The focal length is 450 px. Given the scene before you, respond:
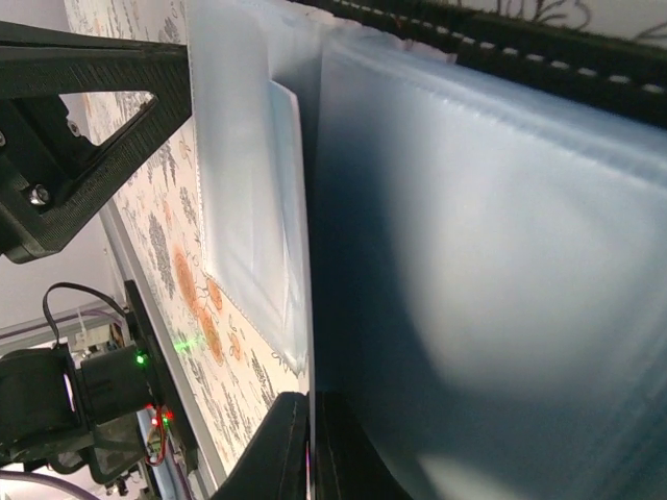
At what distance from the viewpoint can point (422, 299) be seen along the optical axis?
7.5 centimetres

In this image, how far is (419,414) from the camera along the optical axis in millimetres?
84

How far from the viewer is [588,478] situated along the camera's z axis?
0.056 meters

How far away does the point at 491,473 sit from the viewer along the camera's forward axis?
2.80 inches

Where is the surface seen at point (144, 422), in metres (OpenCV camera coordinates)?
(-0.192, 0.174, 0.438)

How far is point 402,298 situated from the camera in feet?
0.260

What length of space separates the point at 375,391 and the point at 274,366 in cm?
7.1

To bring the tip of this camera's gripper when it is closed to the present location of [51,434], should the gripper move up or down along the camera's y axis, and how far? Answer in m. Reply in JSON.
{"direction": "down", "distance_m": 0.114}

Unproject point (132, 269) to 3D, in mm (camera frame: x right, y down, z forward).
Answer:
(-208, 20, 450)

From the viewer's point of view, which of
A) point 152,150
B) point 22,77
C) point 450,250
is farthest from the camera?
point 152,150

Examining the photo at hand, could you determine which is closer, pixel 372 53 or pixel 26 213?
pixel 372 53

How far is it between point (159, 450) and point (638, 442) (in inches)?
16.93

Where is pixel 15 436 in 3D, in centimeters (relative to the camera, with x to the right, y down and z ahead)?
(-24.3, 14.3, 32.3)

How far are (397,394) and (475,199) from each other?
4.5 centimetres

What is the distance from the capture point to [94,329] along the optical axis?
746mm

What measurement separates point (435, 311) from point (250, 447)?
0.116 ft

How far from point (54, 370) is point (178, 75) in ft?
1.103

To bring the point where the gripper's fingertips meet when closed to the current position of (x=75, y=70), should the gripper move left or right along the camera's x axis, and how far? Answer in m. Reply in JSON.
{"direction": "left", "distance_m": 0.070}

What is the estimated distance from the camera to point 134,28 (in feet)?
0.690

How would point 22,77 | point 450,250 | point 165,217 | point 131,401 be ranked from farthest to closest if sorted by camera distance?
point 131,401, point 165,217, point 22,77, point 450,250

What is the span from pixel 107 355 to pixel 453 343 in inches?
16.11

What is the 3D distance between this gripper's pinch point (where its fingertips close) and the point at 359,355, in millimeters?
15

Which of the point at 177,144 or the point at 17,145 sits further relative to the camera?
the point at 177,144

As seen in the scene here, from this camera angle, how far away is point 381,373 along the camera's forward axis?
9.1 centimetres

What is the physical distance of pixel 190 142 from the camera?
178 millimetres

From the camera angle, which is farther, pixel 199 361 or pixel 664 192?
pixel 199 361

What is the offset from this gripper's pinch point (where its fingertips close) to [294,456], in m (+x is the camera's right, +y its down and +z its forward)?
(-0.002, -0.004, -0.030)
